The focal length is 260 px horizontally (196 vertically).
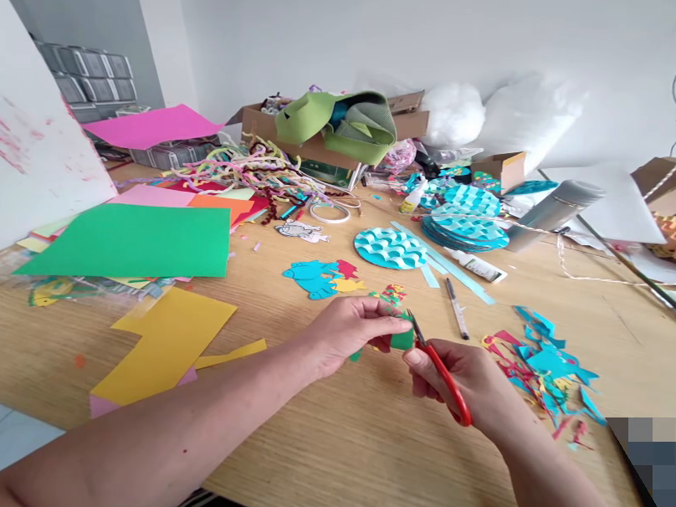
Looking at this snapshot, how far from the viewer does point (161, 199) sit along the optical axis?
0.471m

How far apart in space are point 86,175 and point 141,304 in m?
0.304

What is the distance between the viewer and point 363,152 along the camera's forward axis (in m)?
0.465

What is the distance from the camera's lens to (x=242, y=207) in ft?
1.638

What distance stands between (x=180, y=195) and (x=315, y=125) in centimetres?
31.8

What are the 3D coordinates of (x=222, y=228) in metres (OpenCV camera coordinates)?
(-0.200, -0.058, 0.435)

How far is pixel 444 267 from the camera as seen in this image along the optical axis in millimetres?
502

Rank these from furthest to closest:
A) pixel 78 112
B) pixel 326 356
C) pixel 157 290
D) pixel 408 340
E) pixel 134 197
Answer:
pixel 78 112 → pixel 134 197 → pixel 157 290 → pixel 408 340 → pixel 326 356

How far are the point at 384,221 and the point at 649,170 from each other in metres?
0.896

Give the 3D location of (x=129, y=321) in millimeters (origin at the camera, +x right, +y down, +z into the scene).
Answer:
(-246, 105, 304)

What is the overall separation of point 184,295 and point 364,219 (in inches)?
15.60

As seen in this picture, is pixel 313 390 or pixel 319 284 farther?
pixel 319 284

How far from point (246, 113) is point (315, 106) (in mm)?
237

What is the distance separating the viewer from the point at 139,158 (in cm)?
57.6

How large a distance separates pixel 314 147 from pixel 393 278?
1.397ft

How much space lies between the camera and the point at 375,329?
24.8cm

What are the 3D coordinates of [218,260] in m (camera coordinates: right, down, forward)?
(-0.181, 0.014, 0.387)

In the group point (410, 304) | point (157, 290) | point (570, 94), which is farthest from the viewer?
point (570, 94)

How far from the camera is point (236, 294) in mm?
364

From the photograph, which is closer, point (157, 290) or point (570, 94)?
point (157, 290)

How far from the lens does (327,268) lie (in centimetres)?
43.7

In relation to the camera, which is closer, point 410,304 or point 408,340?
point 408,340

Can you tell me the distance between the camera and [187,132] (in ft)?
1.928
